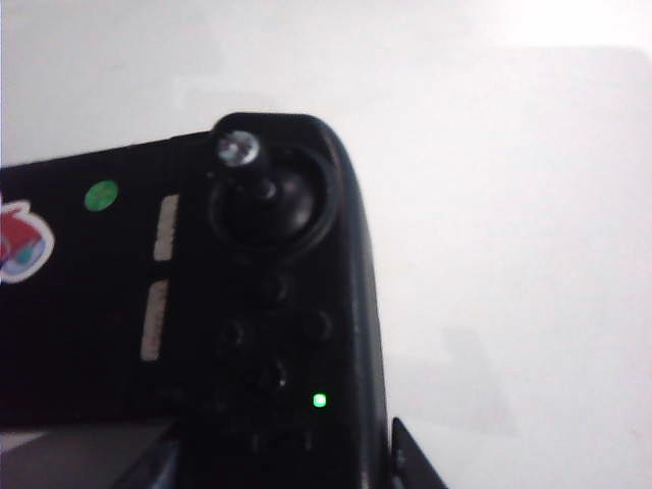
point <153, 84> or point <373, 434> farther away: point <153, 84>
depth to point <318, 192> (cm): 10.4
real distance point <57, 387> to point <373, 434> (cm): 7.5
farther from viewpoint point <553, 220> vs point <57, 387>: point <553, 220>
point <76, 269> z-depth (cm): 12.1
